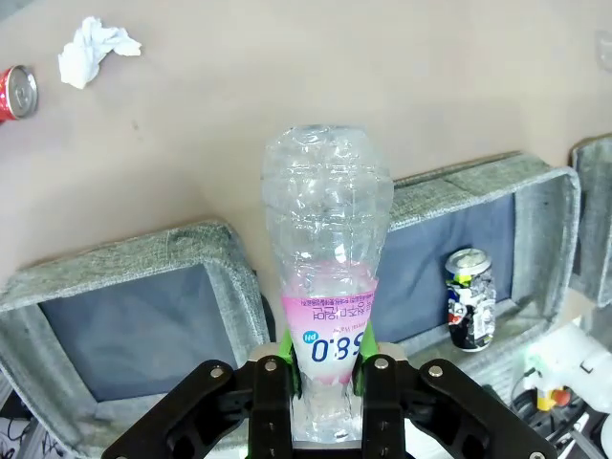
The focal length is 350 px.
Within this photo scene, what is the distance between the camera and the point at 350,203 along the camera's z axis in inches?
4.06

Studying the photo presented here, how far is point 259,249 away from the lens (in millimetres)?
309

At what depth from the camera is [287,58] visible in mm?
258

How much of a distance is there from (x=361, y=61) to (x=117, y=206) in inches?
10.02

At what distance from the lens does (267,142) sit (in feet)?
0.918

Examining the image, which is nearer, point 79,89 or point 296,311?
point 296,311

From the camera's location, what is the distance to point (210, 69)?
25.9 cm

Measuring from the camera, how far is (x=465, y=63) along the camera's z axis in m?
0.259

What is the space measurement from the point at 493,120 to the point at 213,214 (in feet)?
0.882

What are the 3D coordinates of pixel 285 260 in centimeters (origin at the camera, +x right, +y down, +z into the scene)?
(-0.8, 0.8, 11.1)

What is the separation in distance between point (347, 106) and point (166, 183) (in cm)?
16.9

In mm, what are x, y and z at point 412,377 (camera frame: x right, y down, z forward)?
(35, 48, 107)

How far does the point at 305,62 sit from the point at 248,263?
18.0 centimetres

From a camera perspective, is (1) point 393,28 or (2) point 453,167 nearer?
(1) point 393,28

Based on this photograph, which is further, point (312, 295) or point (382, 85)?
point (382, 85)

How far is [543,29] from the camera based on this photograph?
24.4cm

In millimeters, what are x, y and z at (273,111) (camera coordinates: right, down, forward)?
(-30, -102, 272)

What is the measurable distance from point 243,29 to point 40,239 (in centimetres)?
30.2

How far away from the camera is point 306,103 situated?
271 millimetres

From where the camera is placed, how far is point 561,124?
10.84 inches

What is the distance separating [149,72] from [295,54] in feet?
0.420
